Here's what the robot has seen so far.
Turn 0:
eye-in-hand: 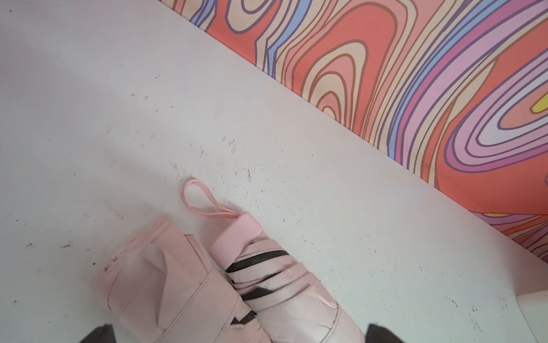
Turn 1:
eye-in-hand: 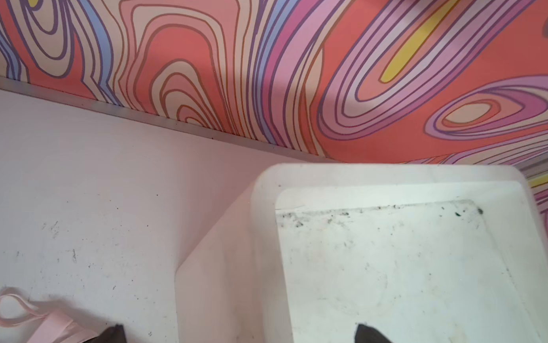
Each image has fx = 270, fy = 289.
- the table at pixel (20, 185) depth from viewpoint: 30.1 centimeters
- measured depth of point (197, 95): 43.3 centimeters
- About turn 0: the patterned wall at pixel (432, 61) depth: 46.5 centimeters
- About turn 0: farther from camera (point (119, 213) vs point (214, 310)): Point (119, 213)
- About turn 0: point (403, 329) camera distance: 31.9 centimeters
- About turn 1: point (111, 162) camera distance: 36.7 centimeters
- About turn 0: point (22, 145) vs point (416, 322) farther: Point (416, 322)
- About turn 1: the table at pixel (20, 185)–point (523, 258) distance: 53.9 centimeters
